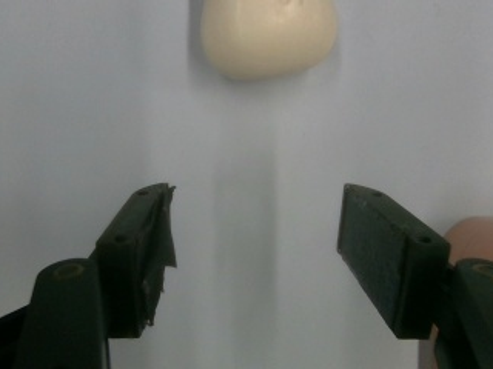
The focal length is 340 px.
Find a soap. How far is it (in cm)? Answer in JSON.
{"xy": [268, 34], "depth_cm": 11.9}
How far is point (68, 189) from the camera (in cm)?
14.0
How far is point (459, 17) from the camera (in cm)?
15.1
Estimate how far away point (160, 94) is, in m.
0.14
